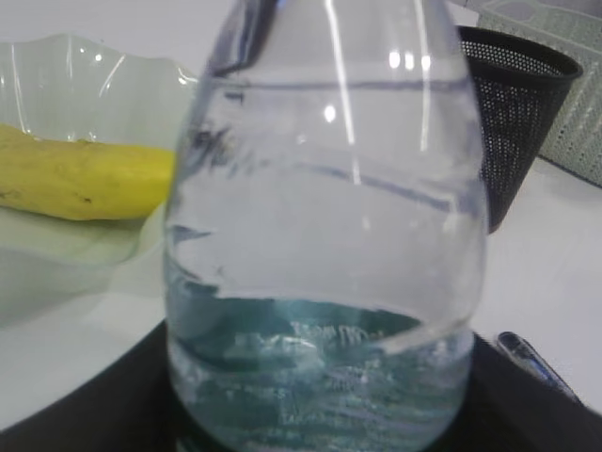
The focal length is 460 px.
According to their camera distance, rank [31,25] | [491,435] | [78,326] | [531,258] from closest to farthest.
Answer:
[491,435], [78,326], [531,258], [31,25]

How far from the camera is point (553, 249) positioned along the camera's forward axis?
0.934ft

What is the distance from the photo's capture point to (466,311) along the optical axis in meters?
0.229

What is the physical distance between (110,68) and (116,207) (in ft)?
0.420

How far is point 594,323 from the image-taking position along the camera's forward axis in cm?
23.6

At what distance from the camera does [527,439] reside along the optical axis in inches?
2.51

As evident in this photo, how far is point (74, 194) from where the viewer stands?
0.219 metres

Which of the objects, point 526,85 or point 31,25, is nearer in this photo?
point 526,85

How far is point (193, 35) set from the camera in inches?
19.88

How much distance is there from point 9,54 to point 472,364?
0.324 m

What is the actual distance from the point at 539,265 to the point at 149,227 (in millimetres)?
216

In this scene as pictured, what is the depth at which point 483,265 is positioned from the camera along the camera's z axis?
261 mm

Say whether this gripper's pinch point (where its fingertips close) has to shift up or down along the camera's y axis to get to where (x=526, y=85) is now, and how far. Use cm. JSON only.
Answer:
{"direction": "up", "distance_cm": 9.3}

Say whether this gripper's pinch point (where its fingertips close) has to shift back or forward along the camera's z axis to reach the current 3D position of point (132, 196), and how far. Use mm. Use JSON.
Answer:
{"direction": "forward", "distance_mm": 95}

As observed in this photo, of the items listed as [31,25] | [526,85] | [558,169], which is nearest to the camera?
[526,85]

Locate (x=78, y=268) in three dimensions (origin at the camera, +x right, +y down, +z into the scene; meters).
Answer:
(-0.089, 0.023, 0.186)

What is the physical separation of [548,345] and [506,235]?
8.5 cm

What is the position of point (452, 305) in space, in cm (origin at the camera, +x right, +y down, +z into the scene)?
(7.4, 4.6, 22.8)

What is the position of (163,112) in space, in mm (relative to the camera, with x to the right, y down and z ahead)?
(-85, -60, 285)

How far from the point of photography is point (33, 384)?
16.9 centimetres

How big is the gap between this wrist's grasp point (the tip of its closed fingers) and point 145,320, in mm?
104

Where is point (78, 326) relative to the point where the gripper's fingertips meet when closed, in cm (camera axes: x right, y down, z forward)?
(-9.3, 1.6, 7.1)

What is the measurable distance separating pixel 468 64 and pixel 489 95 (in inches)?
0.75

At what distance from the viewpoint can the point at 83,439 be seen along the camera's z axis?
0.063 metres

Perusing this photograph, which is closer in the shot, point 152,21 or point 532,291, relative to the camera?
point 532,291

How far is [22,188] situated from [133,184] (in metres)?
0.059

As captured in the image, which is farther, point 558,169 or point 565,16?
point 565,16
